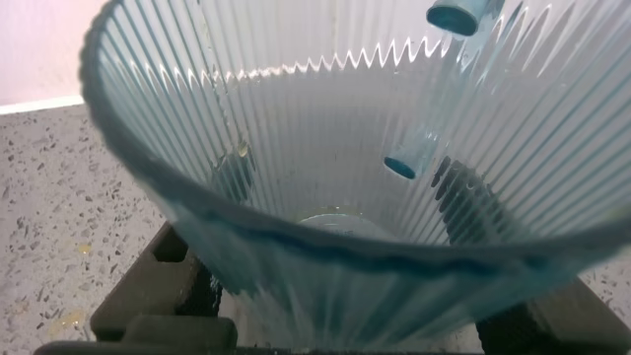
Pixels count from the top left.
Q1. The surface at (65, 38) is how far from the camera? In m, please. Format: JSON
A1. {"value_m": 0.18}

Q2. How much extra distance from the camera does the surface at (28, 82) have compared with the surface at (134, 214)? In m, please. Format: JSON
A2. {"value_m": 0.03}

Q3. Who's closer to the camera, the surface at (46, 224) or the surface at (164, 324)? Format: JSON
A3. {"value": "surface at (164, 324)"}

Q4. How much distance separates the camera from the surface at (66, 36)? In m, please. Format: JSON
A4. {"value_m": 0.18}

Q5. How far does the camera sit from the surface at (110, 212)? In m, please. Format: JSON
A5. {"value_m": 0.16}

